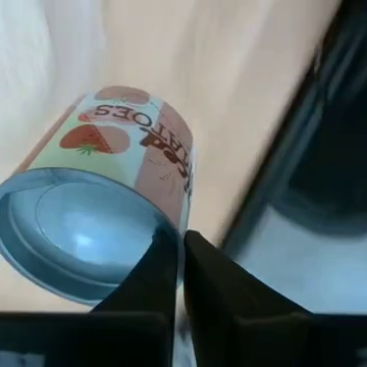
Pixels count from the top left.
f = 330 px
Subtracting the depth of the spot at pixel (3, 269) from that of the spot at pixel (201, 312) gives -139 mm.
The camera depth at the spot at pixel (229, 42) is 227 mm.
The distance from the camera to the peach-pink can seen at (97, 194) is 111 mm.
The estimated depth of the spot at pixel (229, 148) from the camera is 252 mm.
